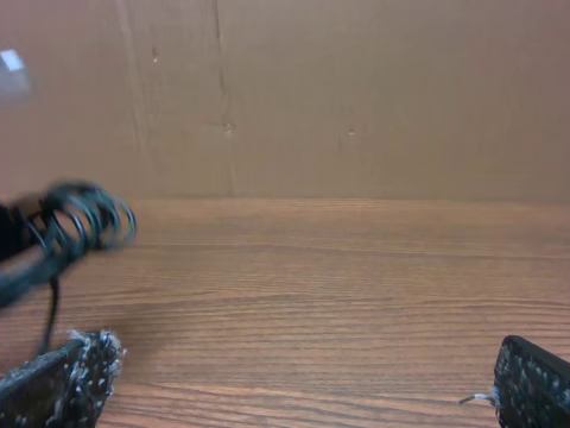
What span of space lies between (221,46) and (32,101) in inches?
12.76

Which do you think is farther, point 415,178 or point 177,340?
point 415,178

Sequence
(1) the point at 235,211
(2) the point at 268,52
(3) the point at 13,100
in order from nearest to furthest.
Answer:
(2) the point at 268,52, (1) the point at 235,211, (3) the point at 13,100

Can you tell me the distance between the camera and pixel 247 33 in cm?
55.0

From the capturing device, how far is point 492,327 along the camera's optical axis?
347 millimetres

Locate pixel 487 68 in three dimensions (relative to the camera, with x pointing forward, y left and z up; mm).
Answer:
(521, -286, 205)

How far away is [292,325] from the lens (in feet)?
1.208

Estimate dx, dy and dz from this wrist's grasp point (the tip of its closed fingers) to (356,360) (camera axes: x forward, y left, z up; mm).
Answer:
(229, -55, -90)

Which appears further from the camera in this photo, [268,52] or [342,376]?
[268,52]

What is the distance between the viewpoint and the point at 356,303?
1.278 ft

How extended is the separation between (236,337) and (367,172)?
1.163 feet

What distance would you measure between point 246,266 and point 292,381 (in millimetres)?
175

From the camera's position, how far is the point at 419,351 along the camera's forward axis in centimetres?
32.8

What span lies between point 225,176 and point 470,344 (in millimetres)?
446

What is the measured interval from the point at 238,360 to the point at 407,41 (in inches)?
18.22

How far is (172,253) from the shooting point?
0.496m

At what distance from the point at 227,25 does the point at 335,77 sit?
170mm

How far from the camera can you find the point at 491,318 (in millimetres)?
358

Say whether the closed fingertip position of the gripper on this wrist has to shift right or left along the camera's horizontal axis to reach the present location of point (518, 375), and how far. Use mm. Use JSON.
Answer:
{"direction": "right", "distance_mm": 46}

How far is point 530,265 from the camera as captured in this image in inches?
16.94

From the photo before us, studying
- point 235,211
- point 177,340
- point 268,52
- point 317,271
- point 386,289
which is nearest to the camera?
point 177,340

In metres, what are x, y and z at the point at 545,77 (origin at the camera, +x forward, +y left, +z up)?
(0.514, -0.367, 0.192)

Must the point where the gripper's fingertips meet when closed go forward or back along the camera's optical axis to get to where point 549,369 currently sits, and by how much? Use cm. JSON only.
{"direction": "back", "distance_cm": 2.3}

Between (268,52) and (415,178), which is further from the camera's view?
(415,178)

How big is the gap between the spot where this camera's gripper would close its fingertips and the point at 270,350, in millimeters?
261

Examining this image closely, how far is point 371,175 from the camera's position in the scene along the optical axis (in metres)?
0.610

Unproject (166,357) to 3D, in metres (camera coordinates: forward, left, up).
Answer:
(0.341, 0.102, -0.124)
